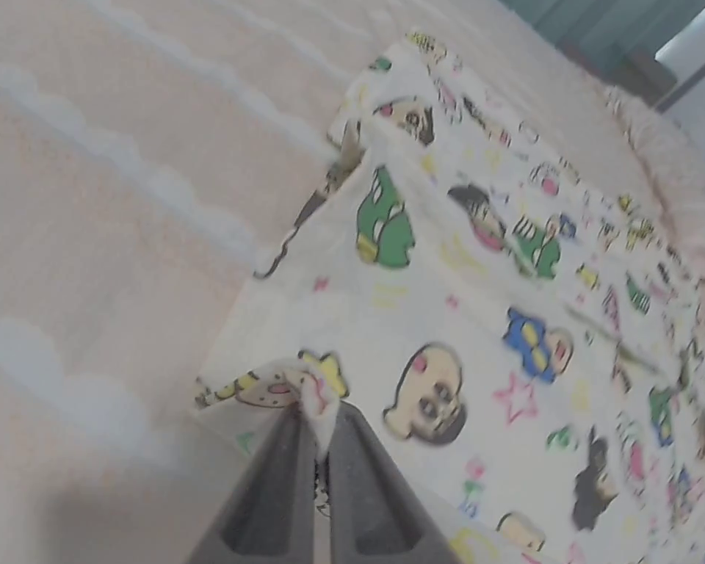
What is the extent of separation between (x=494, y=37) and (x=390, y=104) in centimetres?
49.1

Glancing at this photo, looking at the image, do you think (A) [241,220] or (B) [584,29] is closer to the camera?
(A) [241,220]

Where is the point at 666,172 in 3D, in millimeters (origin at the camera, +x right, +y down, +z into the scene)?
(693, -205, 677)

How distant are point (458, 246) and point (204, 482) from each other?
0.17 meters

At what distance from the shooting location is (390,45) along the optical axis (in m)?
0.28

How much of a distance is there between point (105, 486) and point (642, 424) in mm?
325

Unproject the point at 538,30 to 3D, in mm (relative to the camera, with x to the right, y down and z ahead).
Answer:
(812, -1013, 1292)

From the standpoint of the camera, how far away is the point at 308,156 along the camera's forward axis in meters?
0.18

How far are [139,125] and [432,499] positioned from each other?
0.613 ft

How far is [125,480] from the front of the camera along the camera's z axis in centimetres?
9.0

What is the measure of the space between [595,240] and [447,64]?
224 millimetres

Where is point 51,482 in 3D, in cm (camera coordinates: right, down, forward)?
(-7.7, 5.7, 7.9)

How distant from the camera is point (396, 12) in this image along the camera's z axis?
1.136ft

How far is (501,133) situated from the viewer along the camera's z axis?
322mm

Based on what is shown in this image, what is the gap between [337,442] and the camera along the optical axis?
8.3cm

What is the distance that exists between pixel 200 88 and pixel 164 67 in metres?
0.02

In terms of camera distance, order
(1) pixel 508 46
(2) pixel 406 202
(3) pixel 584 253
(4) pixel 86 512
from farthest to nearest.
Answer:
(1) pixel 508 46 → (3) pixel 584 253 → (2) pixel 406 202 → (4) pixel 86 512

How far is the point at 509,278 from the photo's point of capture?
0.736 ft

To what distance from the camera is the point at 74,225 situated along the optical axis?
0.350 feet

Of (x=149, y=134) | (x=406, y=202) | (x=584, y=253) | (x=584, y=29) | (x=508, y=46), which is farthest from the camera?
(x=584, y=29)

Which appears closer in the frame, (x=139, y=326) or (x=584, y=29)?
(x=139, y=326)

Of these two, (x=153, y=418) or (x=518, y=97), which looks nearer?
(x=153, y=418)

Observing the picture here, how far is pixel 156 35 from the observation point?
158 mm
